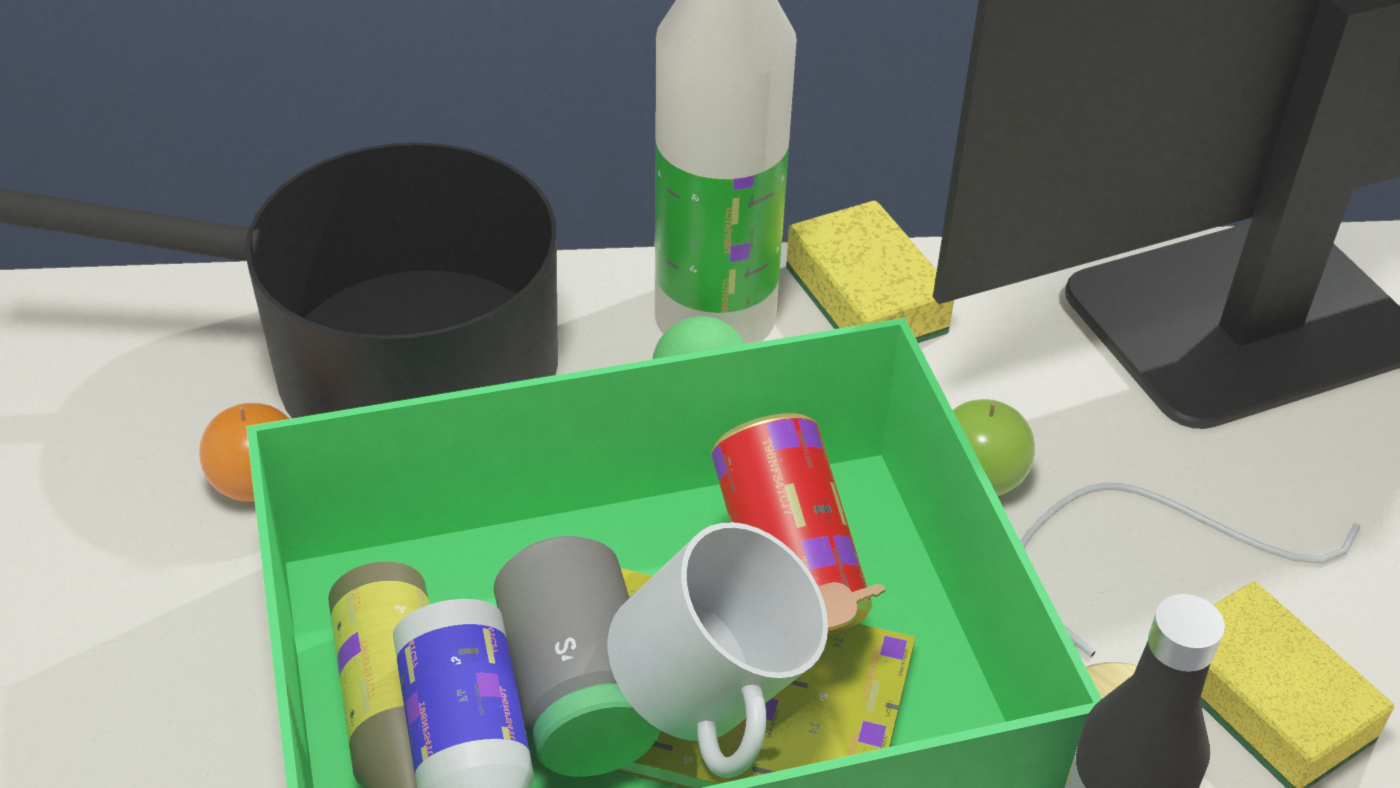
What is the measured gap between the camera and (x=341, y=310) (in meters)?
1.237

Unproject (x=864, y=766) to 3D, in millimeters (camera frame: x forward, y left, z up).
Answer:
(844, -80, -181)

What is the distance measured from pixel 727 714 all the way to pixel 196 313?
554mm

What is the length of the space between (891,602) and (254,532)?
0.401 meters

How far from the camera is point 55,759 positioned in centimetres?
97.1

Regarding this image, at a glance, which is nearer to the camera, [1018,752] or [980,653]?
[1018,752]

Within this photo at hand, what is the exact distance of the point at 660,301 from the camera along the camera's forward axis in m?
1.217

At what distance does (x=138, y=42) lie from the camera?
145.2cm

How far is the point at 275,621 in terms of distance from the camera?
894 mm

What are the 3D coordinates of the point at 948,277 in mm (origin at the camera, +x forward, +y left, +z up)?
(1089, -156, 73)

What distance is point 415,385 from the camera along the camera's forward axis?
108.6cm

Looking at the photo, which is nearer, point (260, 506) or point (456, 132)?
point (260, 506)

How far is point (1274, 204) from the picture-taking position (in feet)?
3.760

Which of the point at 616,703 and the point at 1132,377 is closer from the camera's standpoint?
the point at 616,703

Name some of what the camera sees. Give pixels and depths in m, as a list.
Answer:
- mug [742,618]: 0.959 m
- jar [569,655]: 0.920 m

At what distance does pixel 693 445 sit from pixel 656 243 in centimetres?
16.9

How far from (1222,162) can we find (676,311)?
37.5cm

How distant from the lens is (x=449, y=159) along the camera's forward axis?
1200 mm
